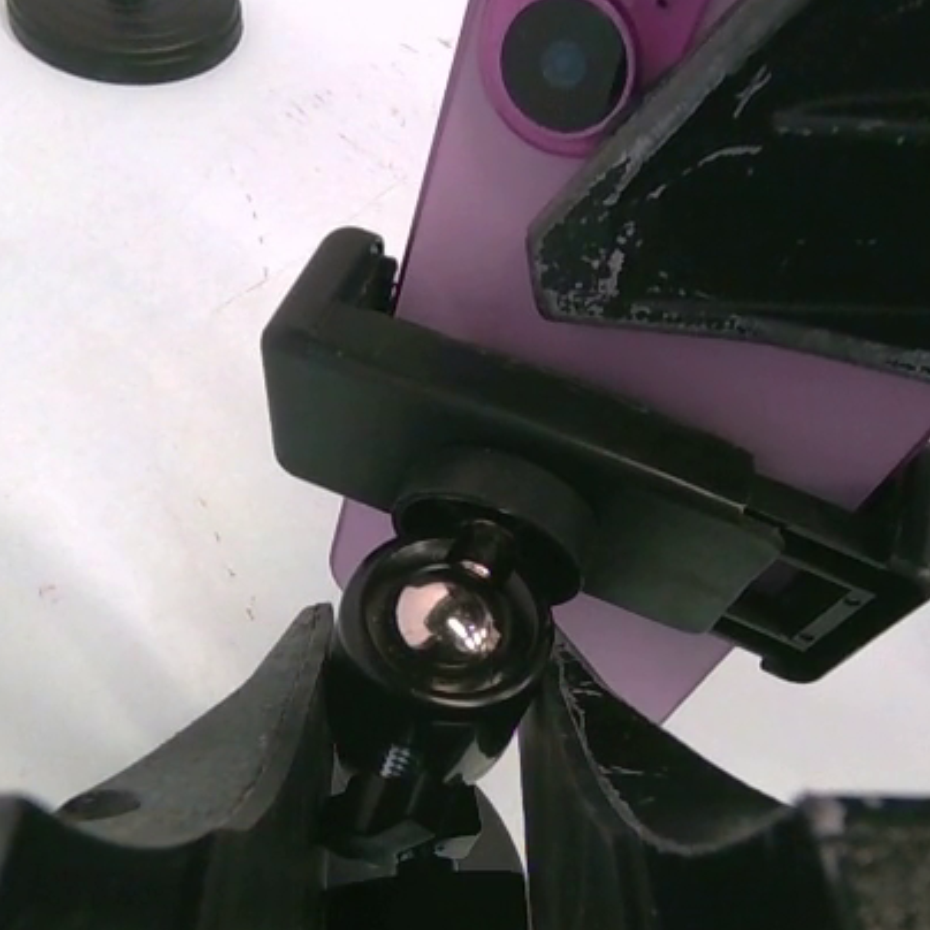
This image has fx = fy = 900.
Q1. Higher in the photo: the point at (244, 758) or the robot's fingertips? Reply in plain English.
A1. The robot's fingertips are higher in the photo.

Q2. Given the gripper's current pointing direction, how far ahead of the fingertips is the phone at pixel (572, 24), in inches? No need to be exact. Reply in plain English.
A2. The gripper's remaining advance to be level with the phone at pixel (572, 24) is 1 in.

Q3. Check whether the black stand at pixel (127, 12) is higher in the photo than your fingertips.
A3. Yes.

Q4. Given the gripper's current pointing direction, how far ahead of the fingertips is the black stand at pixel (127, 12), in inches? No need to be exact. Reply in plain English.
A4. The gripper's remaining advance to be level with the black stand at pixel (127, 12) is 15 in.

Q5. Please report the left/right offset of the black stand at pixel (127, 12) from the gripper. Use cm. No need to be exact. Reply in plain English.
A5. The left/right displacement of the black stand at pixel (127, 12) relative to the tool tip is 15 cm to the left.

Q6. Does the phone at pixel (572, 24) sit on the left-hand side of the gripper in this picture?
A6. No

